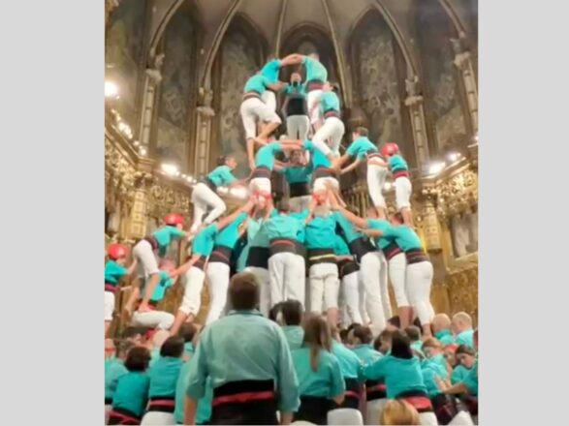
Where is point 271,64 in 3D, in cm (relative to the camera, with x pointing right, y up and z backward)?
(-16, 190, -723)

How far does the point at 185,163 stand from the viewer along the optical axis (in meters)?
7.03

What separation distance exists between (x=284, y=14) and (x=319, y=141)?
217cm

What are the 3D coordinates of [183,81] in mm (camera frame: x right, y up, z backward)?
(-1349, 1757, -7593)

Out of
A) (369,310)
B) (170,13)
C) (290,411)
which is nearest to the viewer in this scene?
(290,411)

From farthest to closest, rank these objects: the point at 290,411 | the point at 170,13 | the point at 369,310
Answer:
1. the point at 170,13
2. the point at 369,310
3. the point at 290,411

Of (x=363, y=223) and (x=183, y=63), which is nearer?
(x=363, y=223)

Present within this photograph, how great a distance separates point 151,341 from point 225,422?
6.96ft

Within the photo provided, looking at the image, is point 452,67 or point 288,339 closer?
point 288,339

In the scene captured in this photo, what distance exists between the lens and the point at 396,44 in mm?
8033

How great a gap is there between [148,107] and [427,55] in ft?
12.9

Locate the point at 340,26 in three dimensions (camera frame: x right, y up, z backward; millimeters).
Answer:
(802, 2663, -8102)

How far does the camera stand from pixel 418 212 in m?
7.18

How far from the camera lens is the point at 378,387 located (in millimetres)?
4606

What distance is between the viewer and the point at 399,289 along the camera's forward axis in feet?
20.5

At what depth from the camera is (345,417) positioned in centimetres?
436

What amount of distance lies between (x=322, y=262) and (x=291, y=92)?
236 centimetres

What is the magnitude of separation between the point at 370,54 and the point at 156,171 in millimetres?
3523

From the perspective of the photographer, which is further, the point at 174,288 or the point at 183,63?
the point at 183,63

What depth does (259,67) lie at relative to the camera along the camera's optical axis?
297 inches

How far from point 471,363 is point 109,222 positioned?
156 inches

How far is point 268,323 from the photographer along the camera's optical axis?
3.61 meters

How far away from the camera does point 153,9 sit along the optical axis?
24.2ft
